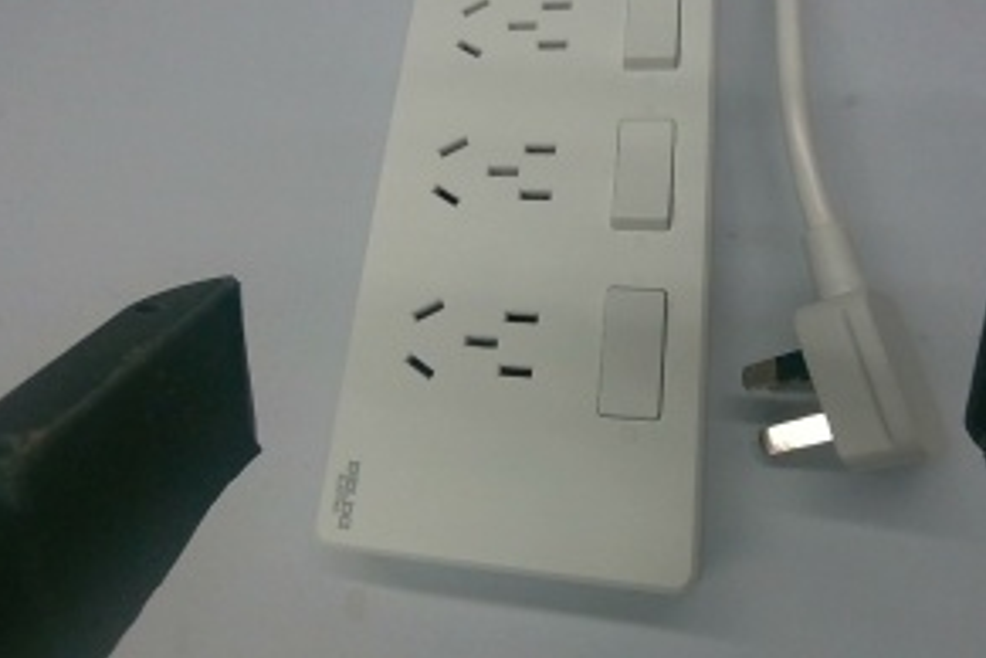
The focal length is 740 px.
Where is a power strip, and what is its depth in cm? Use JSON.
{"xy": [516, 452], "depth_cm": 16.4}
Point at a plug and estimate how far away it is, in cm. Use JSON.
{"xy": [852, 364], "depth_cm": 14.8}
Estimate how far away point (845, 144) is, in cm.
19.8
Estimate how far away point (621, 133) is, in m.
0.183
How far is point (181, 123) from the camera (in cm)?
24.8
